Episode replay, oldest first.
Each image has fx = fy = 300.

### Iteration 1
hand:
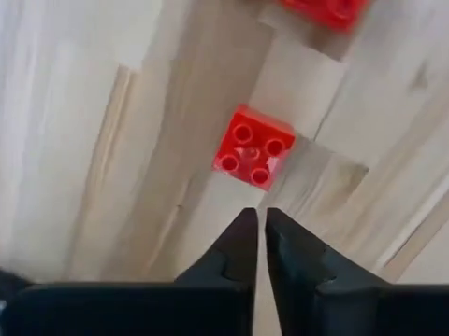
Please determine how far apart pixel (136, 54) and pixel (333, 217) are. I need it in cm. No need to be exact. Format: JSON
{"value_cm": 14}
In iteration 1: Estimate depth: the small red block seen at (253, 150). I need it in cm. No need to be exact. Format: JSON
{"value_cm": 14}
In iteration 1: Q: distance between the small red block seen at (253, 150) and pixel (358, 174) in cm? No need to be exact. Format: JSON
{"value_cm": 7}

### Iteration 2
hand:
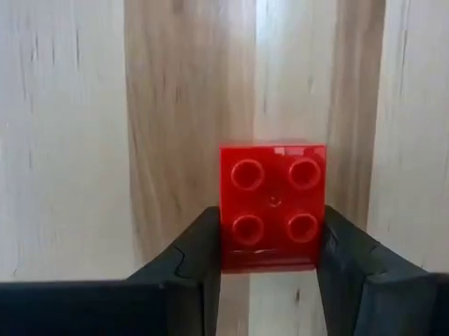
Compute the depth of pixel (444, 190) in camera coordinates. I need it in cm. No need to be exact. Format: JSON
{"value_cm": 11}
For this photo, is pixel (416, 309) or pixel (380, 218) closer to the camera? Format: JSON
{"value": "pixel (416, 309)"}
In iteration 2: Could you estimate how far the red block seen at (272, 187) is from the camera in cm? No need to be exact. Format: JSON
{"value_cm": 9}
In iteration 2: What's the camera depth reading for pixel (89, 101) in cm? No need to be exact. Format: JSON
{"value_cm": 11}

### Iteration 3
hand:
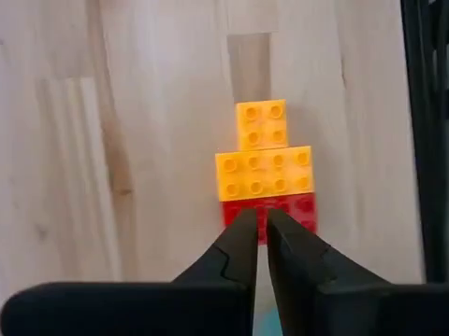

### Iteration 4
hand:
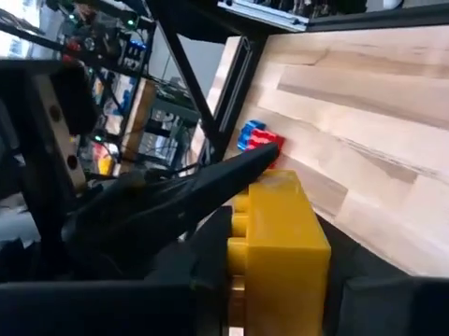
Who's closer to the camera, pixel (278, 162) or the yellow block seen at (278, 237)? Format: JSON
{"value": "yellow block seen at (278, 237)"}
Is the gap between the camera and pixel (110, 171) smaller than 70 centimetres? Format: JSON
{"value": false}
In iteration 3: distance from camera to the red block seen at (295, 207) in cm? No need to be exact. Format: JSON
{"value_cm": 20}
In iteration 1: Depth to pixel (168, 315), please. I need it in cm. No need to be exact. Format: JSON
{"value_cm": 4}

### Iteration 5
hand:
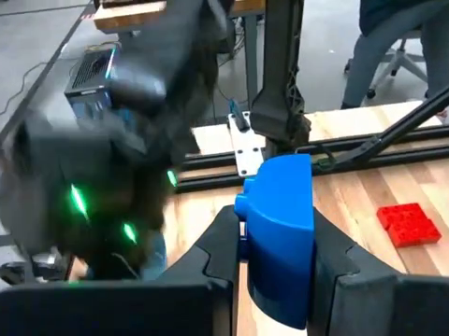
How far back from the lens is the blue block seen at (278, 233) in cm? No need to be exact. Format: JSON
{"value_cm": 8}
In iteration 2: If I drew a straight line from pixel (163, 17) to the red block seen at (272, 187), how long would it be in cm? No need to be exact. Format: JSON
{"value_cm": 7}
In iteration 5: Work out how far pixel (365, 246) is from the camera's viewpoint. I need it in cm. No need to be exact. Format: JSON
{"value_cm": 45}
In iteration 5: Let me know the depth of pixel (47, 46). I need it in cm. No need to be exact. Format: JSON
{"value_cm": 315}
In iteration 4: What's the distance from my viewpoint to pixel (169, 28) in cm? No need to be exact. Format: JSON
{"value_cm": 49}
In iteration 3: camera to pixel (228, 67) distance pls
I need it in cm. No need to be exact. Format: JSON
{"value_cm": 22}
